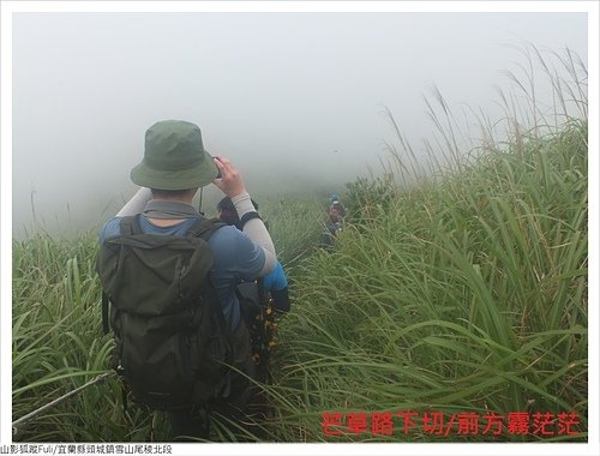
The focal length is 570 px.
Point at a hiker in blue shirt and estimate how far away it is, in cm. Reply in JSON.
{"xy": [226, 245], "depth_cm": 166.0}
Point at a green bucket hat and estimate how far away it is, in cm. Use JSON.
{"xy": [174, 157], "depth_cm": 172.6}
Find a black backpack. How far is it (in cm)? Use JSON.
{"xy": [165, 316], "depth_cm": 158.9}
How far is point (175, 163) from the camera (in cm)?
172.5
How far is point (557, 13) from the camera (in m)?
1.931
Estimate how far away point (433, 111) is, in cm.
214.5
